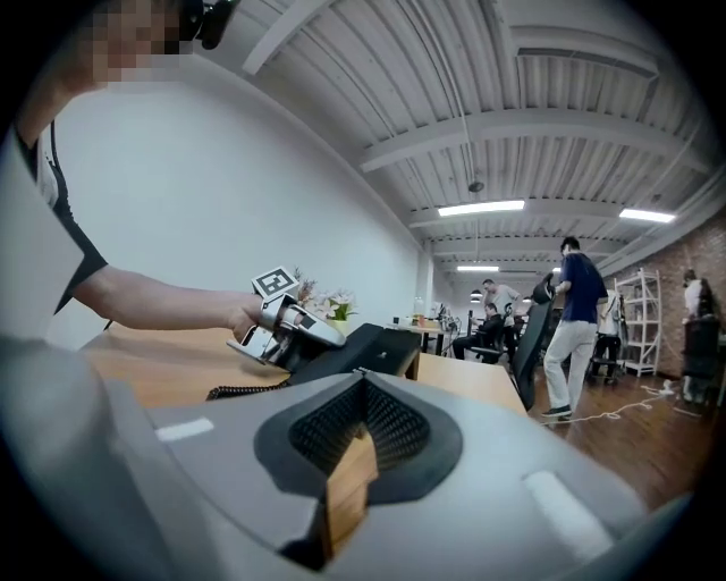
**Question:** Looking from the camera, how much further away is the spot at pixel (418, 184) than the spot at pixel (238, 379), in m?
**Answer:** 2.34

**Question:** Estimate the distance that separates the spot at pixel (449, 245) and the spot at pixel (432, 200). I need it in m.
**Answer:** 1.80

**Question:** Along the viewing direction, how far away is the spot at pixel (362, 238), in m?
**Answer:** 2.35

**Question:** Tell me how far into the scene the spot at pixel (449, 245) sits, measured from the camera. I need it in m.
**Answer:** 4.30

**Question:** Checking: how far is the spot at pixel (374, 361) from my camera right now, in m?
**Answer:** 0.23

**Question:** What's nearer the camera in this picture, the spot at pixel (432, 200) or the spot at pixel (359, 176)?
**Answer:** spot at pixel (359, 176)

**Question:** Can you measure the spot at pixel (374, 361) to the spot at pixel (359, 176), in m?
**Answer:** 2.43

